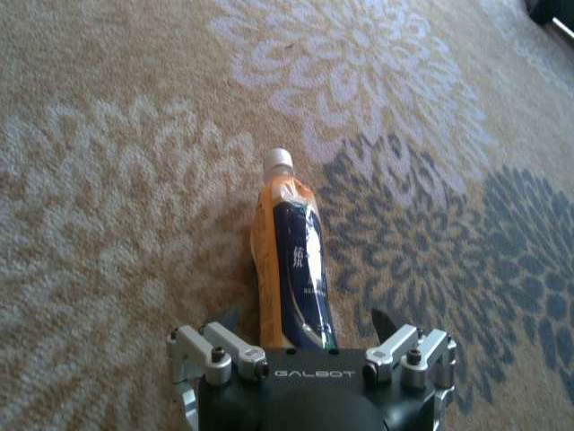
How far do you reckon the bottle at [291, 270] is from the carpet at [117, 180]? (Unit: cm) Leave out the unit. 16.7
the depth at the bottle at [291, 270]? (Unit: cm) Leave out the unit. 20.7
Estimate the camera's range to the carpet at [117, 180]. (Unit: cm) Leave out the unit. 25.3
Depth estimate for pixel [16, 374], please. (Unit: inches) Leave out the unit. 7.0
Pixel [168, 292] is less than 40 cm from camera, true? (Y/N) Y
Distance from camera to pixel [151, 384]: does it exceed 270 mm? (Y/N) N
